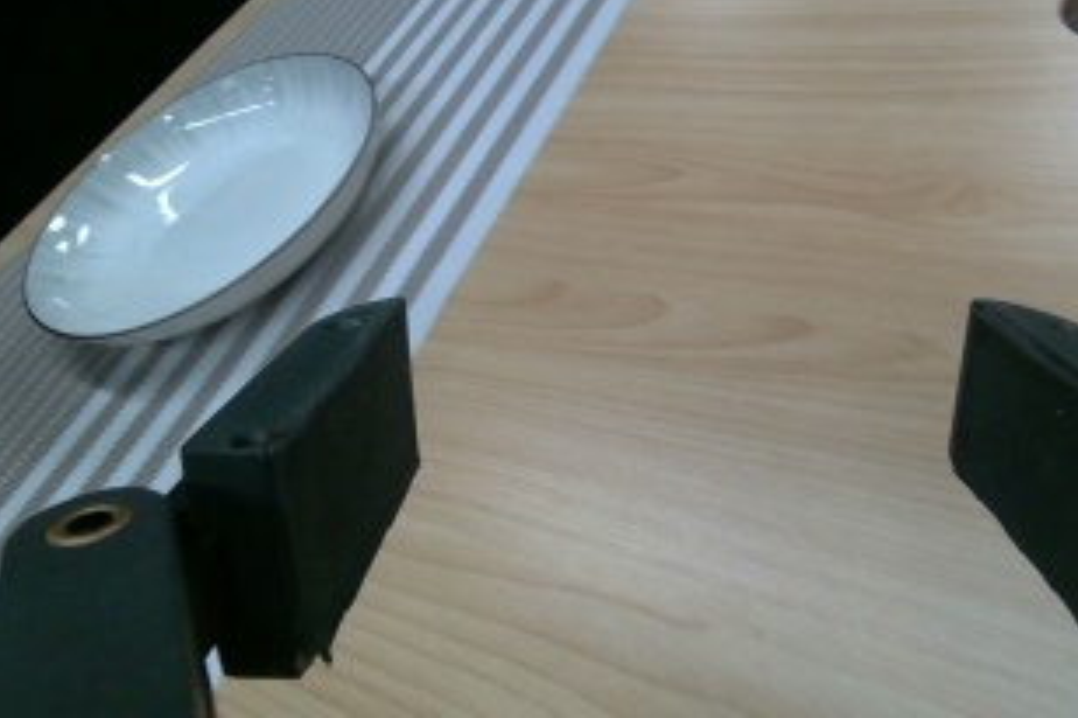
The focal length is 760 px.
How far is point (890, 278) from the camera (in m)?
0.239
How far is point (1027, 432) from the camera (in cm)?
8.0
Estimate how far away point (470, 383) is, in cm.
26.6
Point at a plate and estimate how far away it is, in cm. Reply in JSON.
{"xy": [211, 197], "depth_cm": 39.6}
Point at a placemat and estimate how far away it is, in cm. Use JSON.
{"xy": [33, 418], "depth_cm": 33.0}
